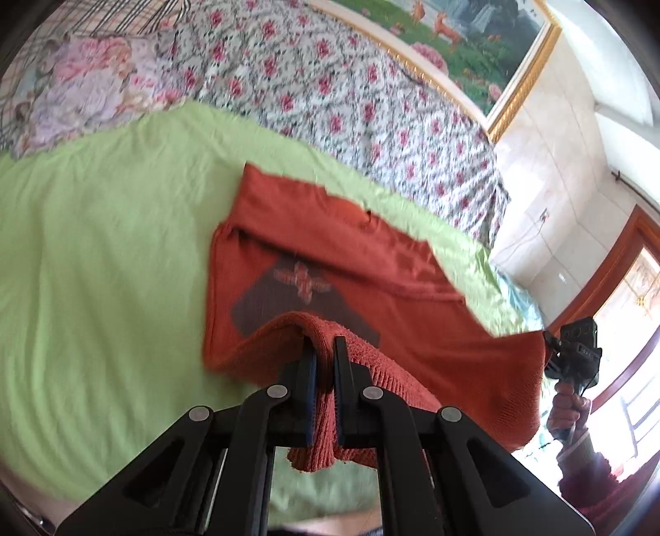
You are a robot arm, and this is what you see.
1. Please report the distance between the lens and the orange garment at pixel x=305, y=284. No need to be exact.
30 centimeters.
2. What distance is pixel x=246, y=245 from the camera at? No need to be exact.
29 centimeters.
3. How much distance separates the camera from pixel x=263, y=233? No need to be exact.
30 centimeters.
